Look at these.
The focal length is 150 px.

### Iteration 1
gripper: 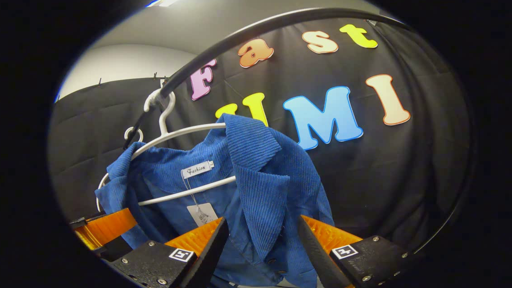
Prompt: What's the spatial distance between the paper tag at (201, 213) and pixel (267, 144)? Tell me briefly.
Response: About 169 millimeters.

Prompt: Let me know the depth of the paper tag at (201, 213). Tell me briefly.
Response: It's roughly 202 millimeters from the lens.

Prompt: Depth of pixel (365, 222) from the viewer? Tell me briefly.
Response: Estimated at 536 millimeters.


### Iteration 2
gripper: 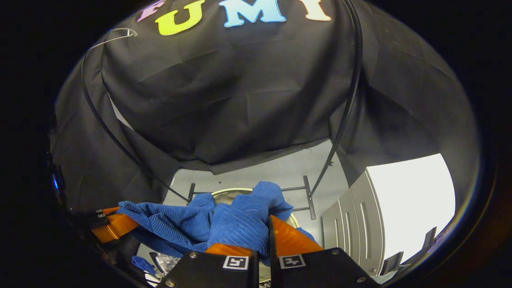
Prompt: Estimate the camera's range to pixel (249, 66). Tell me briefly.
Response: Roughly 673 millimeters from the viewpoint.

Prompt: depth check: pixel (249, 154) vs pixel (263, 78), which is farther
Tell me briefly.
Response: It would be pixel (249, 154).

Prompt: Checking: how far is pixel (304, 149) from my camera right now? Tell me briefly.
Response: Pixel (304, 149) sits about 1170 millimeters away.

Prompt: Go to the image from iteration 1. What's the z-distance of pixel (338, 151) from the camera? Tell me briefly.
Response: It's roughly 609 millimeters from the lens.

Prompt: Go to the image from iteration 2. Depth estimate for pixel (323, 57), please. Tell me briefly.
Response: Roughly 648 millimeters from the viewpoint.

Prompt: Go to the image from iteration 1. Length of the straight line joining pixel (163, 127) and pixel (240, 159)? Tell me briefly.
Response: My estimate is 128 millimeters.

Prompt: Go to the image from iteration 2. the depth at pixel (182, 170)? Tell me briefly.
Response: Pixel (182, 170) sits about 1170 millimeters away.

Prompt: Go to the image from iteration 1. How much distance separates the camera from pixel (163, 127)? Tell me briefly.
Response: 181 millimeters or so.

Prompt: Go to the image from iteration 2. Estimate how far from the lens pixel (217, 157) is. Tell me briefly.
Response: Depth: 1064 millimeters.

